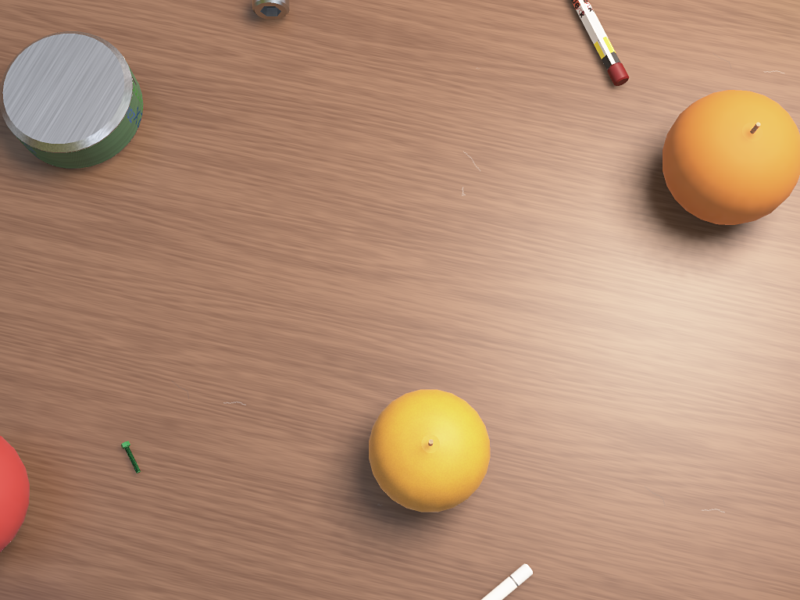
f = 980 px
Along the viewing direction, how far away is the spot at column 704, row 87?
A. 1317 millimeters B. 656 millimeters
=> B
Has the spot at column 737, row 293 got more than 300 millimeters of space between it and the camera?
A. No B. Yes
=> B
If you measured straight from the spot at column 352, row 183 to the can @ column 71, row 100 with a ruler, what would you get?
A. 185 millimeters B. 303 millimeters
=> A
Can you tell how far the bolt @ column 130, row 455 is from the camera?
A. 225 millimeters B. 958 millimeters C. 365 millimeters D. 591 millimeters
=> D
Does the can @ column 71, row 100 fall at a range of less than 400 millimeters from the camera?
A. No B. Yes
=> A
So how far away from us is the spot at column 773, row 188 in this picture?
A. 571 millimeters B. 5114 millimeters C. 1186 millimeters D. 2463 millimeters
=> A
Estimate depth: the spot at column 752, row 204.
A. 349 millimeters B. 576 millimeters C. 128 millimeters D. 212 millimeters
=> B
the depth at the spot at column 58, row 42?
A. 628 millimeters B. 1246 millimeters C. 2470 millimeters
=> A
